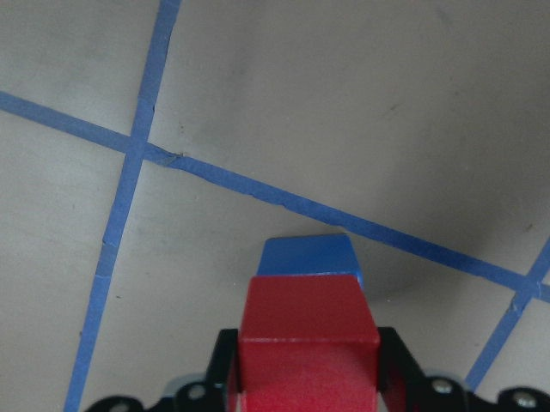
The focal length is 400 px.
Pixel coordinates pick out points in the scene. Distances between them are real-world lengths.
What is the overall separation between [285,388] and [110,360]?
168 millimetres

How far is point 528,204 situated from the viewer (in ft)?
0.707

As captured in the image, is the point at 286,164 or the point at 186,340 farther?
the point at 186,340

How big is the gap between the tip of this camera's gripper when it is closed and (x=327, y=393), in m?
0.023

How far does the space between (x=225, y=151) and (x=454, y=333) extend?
0.172m

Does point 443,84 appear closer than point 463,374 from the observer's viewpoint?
Yes

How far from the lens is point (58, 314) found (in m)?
0.253

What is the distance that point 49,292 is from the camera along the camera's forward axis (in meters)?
0.249

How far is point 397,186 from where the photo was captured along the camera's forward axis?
217mm

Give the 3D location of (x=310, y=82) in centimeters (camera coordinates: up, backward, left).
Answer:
(6.3, -20.5, -1.7)

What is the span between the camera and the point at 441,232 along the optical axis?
22.3 cm

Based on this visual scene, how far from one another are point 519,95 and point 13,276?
30.6 cm

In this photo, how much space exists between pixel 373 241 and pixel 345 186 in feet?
0.118

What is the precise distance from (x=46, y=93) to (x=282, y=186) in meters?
0.136

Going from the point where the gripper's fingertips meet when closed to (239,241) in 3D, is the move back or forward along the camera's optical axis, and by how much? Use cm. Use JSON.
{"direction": "forward", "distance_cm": 7.1}

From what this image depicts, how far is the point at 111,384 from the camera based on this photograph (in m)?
0.265

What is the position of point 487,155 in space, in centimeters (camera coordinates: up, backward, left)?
(2.6, -21.0, -11.1)

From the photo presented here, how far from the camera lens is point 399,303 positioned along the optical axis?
23.6cm

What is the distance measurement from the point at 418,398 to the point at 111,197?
7.38 inches

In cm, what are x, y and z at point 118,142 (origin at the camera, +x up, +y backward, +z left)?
(3.5, -21.9, 8.7)

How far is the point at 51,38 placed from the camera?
0.677 feet

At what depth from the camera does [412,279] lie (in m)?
0.231

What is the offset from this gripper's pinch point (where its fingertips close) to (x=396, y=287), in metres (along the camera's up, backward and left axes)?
(0.010, -0.073, -0.058)

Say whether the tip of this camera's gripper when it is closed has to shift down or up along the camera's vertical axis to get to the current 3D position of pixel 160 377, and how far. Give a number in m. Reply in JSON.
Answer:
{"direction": "down", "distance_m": 0.054}

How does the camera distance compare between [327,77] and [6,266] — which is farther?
[6,266]
